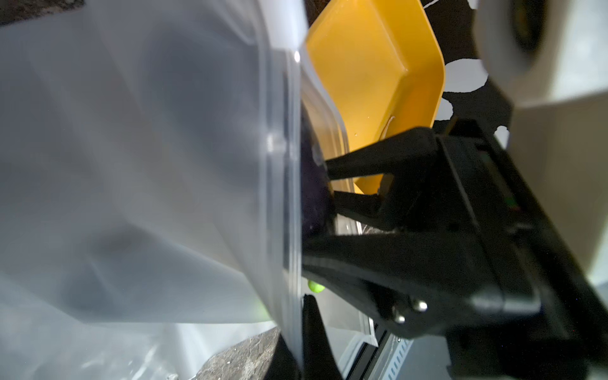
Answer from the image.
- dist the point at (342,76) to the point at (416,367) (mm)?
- It's about 557 millimeters.
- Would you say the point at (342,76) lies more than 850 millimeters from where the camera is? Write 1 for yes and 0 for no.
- 0
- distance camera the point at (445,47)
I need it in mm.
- Maybe 482 millimeters.
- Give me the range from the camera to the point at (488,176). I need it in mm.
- Roughly 75 millimeters from the viewpoint.
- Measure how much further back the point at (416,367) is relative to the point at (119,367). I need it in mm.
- My estimate is 261 millimeters.
